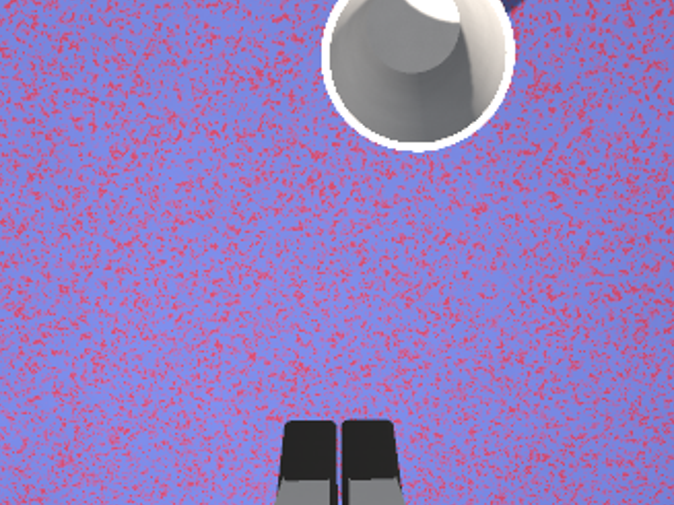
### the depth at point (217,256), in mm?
Roughly 461 mm from the viewpoint.

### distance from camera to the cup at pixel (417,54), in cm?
40.9 cm from the camera.

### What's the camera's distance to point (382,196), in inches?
Close to 17.4 in.

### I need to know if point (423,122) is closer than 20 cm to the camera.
no

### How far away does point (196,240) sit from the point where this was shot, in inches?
Depth: 18.0 in.

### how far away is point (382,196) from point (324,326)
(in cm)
~8.3 cm

